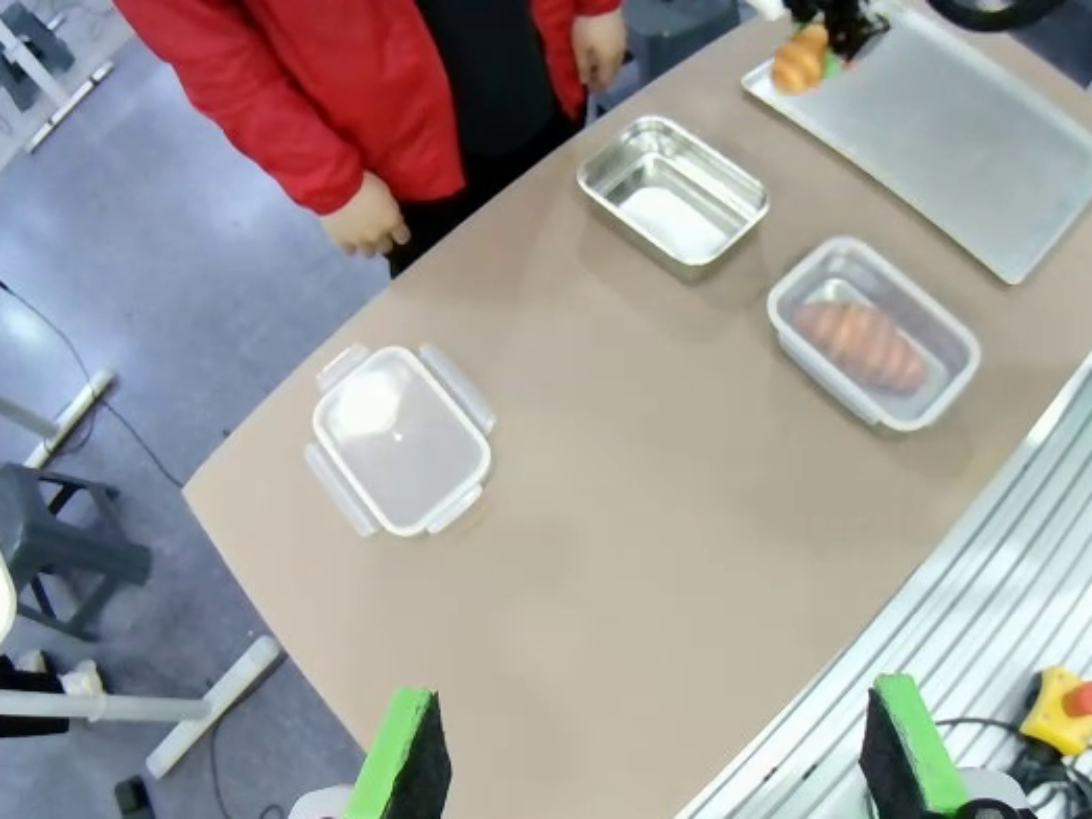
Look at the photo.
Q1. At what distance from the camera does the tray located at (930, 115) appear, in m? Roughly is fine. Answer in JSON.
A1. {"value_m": 0.82}

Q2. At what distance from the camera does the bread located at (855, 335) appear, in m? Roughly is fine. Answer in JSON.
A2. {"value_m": 0.72}

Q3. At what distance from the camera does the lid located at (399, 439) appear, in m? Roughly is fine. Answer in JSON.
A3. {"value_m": 0.73}

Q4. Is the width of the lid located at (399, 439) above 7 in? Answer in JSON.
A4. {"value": false}

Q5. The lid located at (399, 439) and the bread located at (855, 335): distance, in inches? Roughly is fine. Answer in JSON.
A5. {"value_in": 18}

